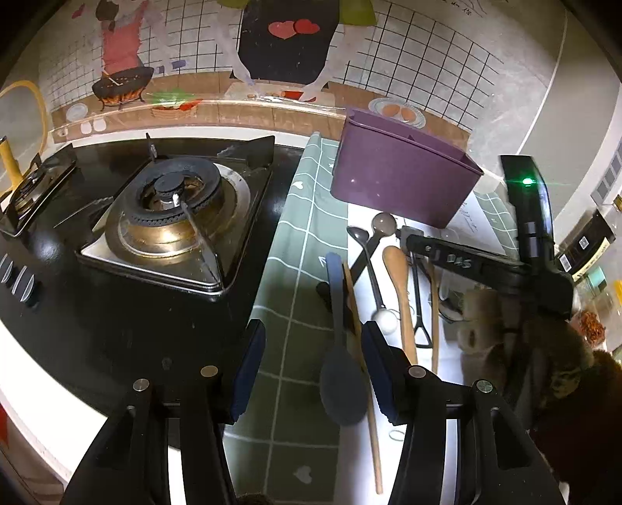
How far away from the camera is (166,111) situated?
1.169ft

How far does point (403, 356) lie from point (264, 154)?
10.99 inches

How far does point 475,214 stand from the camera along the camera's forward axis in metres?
0.371

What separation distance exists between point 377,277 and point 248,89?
1.313 feet

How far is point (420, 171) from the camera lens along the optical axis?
0.246 meters

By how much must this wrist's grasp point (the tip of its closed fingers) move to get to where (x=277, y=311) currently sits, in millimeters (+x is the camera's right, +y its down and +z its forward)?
(-26, 3, 47)

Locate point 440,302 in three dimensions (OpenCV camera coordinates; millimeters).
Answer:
(138, 43, 228)

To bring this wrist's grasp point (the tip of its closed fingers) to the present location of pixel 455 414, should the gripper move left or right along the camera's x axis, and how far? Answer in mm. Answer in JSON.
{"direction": "right", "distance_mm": 50}

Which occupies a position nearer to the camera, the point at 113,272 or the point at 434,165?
the point at 113,272

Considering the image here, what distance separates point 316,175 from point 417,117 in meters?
0.258

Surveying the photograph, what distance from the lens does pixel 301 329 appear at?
7.15 inches

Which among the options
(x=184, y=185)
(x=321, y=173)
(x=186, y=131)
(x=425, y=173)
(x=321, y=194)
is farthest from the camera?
(x=186, y=131)

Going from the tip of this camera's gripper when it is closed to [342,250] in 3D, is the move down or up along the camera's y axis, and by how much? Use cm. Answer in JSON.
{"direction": "up", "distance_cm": 4.8}

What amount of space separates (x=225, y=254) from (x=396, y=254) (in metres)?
0.179

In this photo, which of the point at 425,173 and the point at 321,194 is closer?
the point at 425,173

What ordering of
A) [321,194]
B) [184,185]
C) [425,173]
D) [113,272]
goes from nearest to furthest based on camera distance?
1. [113,272]
2. [184,185]
3. [425,173]
4. [321,194]

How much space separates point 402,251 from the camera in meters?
0.261

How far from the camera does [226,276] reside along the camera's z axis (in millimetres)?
189

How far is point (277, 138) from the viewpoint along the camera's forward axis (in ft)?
1.262

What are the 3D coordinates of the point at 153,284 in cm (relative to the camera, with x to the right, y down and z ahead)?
(-14.0, 1.9, 17.7)

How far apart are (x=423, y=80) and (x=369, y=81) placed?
0.101m

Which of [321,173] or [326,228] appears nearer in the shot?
[326,228]

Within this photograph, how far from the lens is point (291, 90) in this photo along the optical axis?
35.1 centimetres

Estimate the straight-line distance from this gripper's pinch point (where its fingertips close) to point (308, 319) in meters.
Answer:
0.060

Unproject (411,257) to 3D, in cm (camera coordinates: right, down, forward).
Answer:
(11.5, -0.6, 26.2)

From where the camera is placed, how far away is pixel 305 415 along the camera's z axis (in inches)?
5.61

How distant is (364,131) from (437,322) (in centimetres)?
21.2
